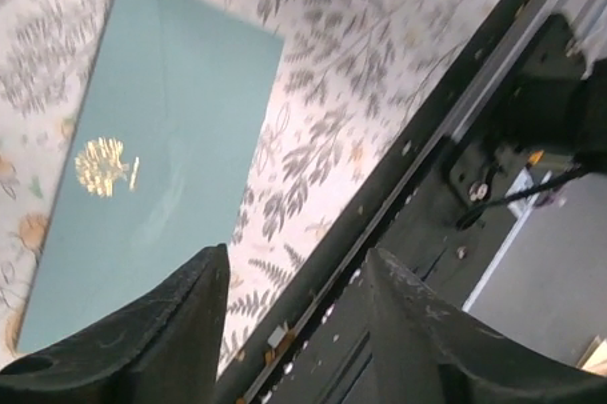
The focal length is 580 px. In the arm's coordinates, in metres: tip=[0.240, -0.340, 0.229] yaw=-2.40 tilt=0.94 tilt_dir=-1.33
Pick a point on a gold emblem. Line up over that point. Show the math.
Gold emblem: pixel (104, 166)
Where the gripper would land: (97, 194)
Error right in the image ≈ 0.004 m
Error up in the image ≈ 0.016 m
Image right, in the arm's axes = (cos(yaw), sin(yaw)) = (cos(-2.40), sin(-2.40)) = (-0.737, -0.675)
Image up, in the arm's axes = (-sin(yaw), cos(yaw)) = (0.675, -0.737)
Move = error right × image right + error up × image up = 0.004 × (-0.737, -0.675) + 0.016 × (0.675, -0.737) = (0.008, -0.014) m
Goal = tip + move = (0.240, -0.340) + (0.008, -0.014) = (0.248, -0.354) m
Distance to move = √(0.008² + (-0.014)²) = 0.016 m
Lined up before the move (within 0.02 m)? 0.016 < 0.02, so yes
